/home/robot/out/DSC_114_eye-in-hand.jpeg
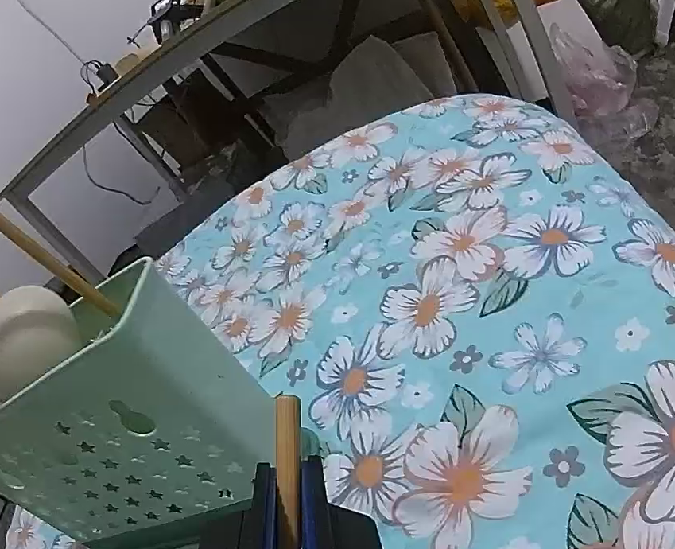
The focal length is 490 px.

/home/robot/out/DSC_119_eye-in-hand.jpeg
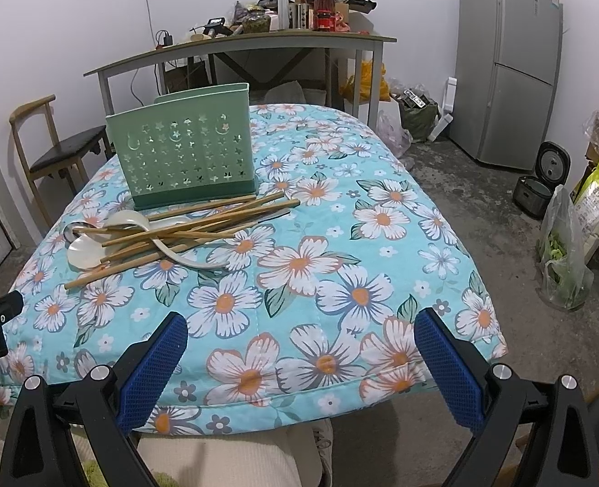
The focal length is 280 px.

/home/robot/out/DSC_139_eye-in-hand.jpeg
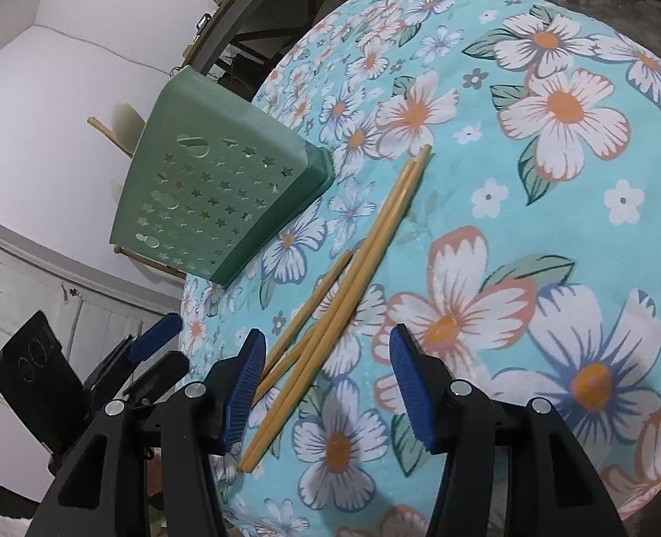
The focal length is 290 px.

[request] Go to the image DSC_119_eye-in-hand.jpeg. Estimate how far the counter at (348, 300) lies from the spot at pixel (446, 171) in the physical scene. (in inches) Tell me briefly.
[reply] Straight line: 65.0 inches.
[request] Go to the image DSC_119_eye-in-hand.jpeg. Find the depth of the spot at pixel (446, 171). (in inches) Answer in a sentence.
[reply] The camera is 60.8 inches from the spot at pixel (446, 171).
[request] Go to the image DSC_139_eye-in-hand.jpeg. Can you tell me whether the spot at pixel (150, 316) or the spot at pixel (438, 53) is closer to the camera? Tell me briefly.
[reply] Should be the spot at pixel (438, 53).
